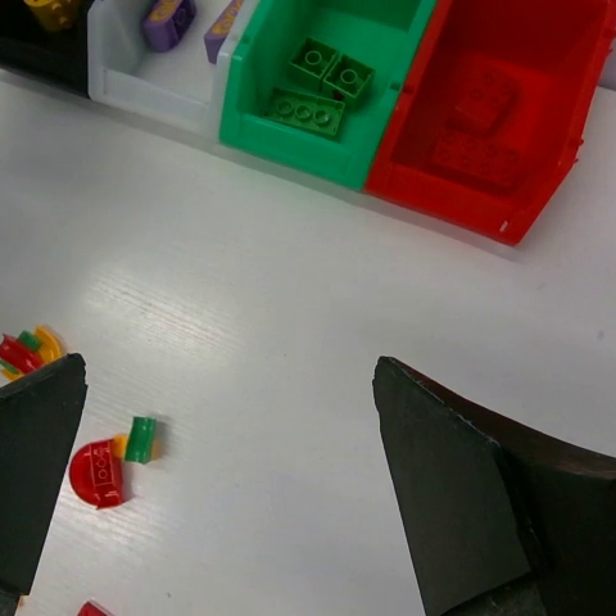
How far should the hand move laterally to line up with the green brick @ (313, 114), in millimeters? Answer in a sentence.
The horizontal offset in the image from the tool tip to the green brick @ (313, 114) is 59 mm to the right.
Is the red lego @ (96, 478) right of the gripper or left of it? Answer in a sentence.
Compared with the jaws, the red lego @ (96, 478) is off to the left.
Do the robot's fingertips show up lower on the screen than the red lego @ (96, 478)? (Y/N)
N.
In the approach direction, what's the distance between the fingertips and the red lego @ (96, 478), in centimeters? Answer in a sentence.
The forward distance from the fingertips along the tool axis to the red lego @ (96, 478) is 5.6 cm.
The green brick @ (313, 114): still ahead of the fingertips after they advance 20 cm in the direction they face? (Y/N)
Y
